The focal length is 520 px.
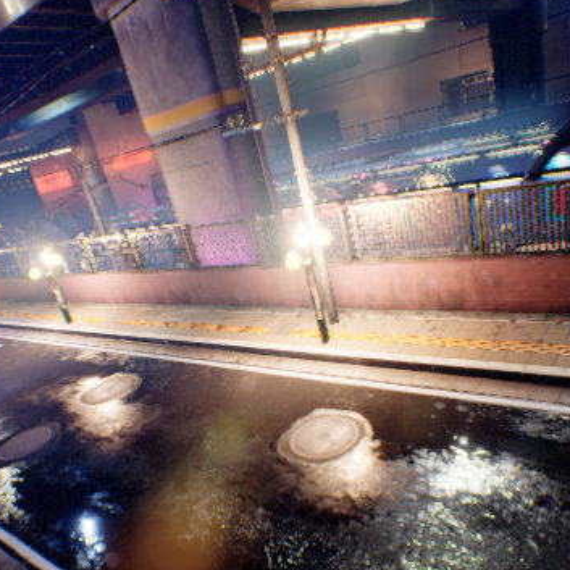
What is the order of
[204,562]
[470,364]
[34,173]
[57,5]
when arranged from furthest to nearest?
[34,173] → [57,5] → [470,364] → [204,562]

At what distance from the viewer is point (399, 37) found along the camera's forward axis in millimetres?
52629

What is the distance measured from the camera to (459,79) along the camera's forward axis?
51008 mm

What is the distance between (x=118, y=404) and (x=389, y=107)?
5127 cm

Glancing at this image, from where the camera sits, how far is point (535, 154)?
29.9m

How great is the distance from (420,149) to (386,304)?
19.0 meters

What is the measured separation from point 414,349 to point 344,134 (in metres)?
53.3

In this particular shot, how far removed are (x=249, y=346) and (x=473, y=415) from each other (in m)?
5.13

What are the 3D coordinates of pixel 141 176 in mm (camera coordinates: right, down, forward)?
(-13381, -9624, 48879)

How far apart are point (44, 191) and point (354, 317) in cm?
4986

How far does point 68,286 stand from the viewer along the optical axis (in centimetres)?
1872

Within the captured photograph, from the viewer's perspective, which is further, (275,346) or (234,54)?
(234,54)

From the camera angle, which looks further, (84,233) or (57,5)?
(84,233)

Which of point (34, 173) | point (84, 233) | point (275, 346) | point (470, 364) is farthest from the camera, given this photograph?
point (34, 173)

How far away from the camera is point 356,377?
901 centimetres

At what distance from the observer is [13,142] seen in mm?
40280

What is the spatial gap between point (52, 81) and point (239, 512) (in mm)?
23541

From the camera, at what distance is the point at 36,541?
667 cm

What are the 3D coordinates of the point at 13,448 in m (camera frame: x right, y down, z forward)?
(-5.30, 3.21, 9.52)

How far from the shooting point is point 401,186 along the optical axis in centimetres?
3510

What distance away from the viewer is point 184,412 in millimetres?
9269

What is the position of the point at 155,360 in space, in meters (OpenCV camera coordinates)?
(-3.10, 1.87, 12.08)

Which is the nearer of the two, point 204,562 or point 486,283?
point 204,562
